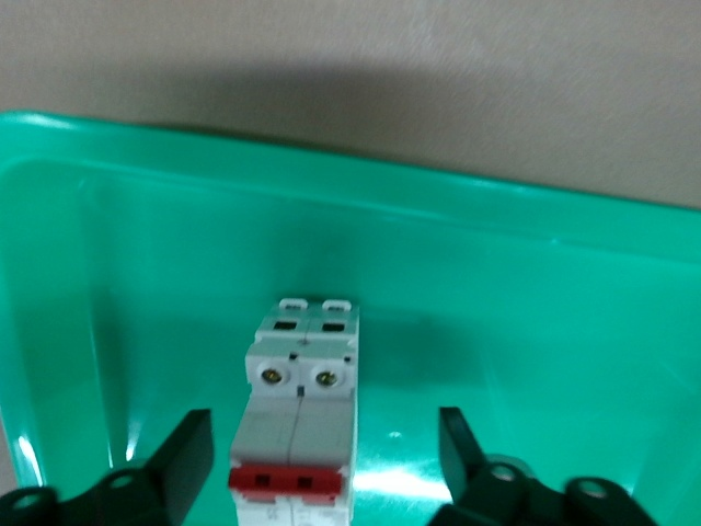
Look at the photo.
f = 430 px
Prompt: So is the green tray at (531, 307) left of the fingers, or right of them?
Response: Right

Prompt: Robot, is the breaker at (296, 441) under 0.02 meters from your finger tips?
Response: No

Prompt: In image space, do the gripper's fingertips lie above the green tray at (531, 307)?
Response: No

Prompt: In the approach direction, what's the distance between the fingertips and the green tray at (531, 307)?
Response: 1.1 centimeters

